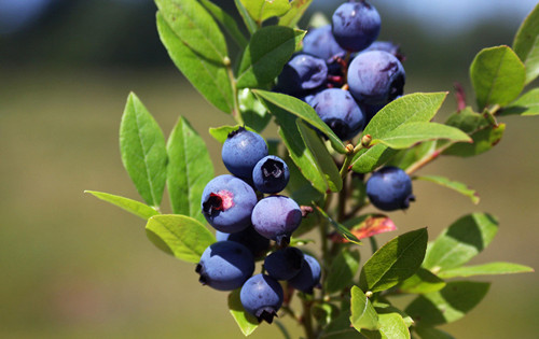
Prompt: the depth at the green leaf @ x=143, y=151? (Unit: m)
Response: 0.148 m

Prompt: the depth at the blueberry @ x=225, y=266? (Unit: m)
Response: 0.131 m

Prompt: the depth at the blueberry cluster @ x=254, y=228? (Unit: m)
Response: 0.128 m

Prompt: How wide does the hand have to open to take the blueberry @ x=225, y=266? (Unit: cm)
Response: 1.0 cm

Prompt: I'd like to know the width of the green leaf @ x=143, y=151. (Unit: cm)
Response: 0.9 cm

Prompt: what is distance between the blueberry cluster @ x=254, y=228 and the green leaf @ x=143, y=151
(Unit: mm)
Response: 34 mm

